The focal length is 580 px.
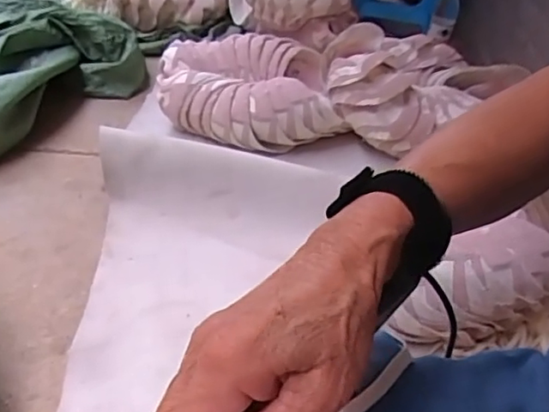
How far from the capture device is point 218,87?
1.261m

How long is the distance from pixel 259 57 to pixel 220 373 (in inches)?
47.62

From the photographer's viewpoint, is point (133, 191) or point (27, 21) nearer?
point (133, 191)

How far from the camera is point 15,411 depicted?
778mm

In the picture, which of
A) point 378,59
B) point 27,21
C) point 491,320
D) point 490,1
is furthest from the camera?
point 490,1

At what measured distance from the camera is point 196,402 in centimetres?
22.8

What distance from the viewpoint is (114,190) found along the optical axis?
1.074 metres

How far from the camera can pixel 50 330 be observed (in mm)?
881

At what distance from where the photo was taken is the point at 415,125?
1205 millimetres

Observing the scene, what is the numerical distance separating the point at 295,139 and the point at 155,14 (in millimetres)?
673

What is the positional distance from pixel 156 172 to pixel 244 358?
0.881 m

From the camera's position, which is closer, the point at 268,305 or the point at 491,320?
the point at 268,305

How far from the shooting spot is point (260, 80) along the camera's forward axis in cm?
130.0

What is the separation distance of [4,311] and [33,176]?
35.1cm

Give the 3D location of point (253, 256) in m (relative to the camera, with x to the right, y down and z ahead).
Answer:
(-0.037, 0.089, 1.033)

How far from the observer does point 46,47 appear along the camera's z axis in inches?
53.94

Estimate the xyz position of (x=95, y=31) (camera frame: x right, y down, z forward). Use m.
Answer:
(-0.435, -0.424, 1.412)

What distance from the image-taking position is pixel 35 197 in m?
1.122

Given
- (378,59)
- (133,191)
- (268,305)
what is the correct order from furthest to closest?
(378,59)
(133,191)
(268,305)

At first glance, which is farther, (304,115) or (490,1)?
(490,1)

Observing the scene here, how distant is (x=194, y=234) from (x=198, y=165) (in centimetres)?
13.4

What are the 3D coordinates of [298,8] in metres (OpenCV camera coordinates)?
(0.060, -0.487, 1.430)

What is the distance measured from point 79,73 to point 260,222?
2.046 ft
